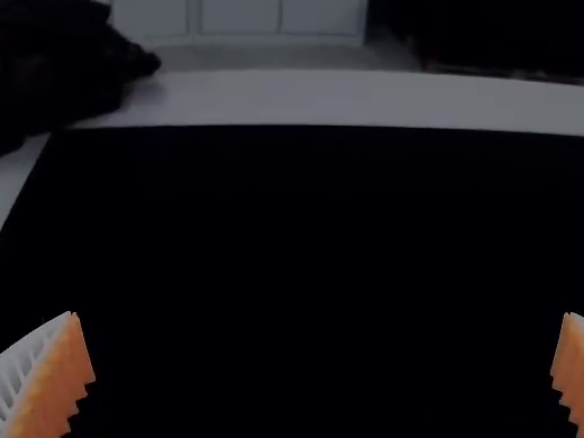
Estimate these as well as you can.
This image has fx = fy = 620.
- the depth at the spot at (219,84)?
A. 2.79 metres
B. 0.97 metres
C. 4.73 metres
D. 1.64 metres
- B
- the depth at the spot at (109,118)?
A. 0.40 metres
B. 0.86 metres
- B
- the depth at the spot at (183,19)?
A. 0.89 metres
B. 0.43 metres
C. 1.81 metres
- C
